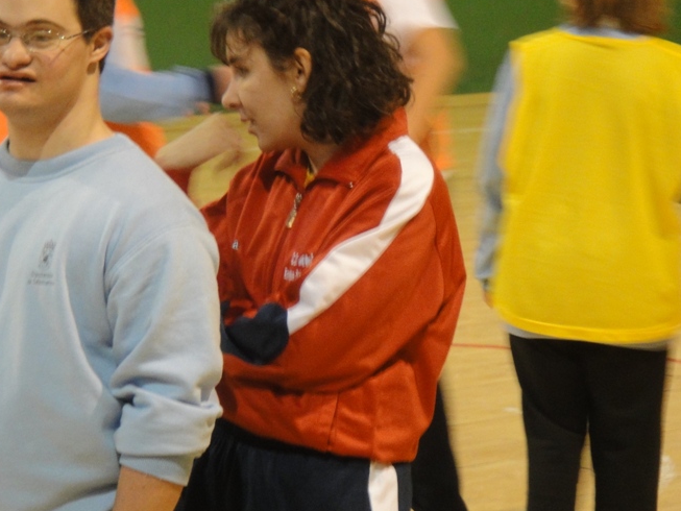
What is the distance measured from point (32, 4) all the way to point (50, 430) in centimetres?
51

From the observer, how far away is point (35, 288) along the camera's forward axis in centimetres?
354

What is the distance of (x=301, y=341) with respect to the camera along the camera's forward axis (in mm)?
4090

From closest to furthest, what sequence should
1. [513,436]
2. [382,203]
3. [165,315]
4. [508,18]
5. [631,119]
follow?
[165,315], [382,203], [631,119], [513,436], [508,18]

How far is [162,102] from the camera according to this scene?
5.62 metres

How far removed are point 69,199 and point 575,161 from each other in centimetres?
287

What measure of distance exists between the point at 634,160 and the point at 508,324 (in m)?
0.58

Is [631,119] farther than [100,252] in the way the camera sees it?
Yes

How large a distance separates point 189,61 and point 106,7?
21.5 m

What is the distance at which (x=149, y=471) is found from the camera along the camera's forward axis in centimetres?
354

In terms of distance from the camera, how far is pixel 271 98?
415 cm

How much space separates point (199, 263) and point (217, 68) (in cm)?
210

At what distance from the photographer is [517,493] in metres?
8.36

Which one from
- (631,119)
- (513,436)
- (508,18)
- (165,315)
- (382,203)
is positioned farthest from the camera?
(508,18)

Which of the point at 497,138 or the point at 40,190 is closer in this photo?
the point at 40,190

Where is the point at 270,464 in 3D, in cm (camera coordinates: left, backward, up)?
(10, -425, -30)

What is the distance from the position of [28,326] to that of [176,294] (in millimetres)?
187

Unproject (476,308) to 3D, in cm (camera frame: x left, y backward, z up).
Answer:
(-58, -1273, -23)

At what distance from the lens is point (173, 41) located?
25.1 metres

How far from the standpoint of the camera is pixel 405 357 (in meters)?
4.30

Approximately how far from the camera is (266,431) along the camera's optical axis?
421cm

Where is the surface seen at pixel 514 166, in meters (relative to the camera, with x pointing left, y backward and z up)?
(-0.38, -6.51, 0.19)
